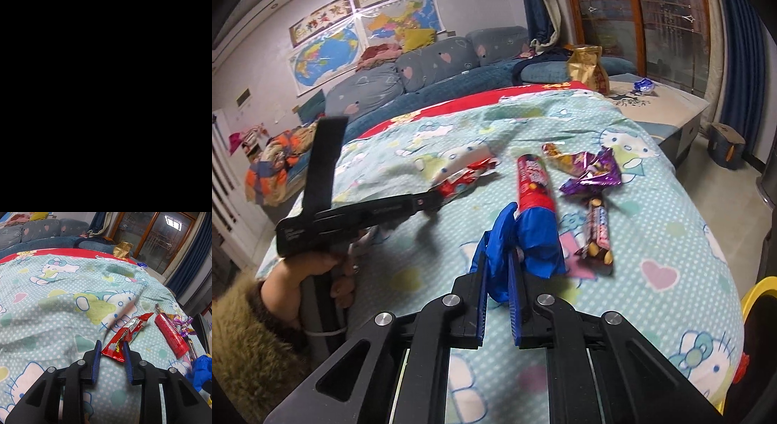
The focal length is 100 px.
Give me the depth of the red snack wrapper at pixel column 126, row 337. Answer in cm. Round it. Write numbers in words. thirteen centimetres
Give me the depth of the bedspread at pixel column 47, row 313. Answer in cm. Round it. Write numbers in words. eleven centimetres
Give me the depth of the surface at column 194, row 305. Answer in cm. Round it. Write numbers in words. one hundred twenty-three centimetres
Give me the depth of the surface at column 55, row 349. Answer in cm. Round it. Write numbers in words. nine centimetres
